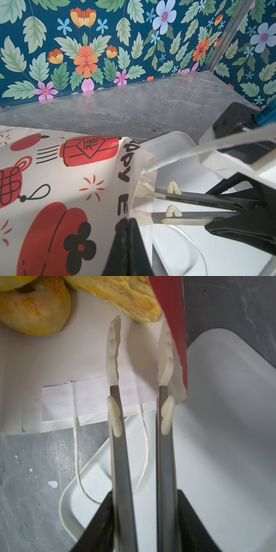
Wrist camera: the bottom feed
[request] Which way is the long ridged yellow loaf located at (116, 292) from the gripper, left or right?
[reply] Left, as far as I can tell.
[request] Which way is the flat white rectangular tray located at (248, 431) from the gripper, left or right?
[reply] Right, as far as I can tell.
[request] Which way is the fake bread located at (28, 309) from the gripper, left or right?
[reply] Left, as far as I can tell.
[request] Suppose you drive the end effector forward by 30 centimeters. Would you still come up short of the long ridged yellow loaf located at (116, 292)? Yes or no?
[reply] no
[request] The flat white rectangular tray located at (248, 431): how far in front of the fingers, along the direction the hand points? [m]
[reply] Approximately 0.099 meters.
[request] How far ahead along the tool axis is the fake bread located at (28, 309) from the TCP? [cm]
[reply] 13.0 centimeters forward.
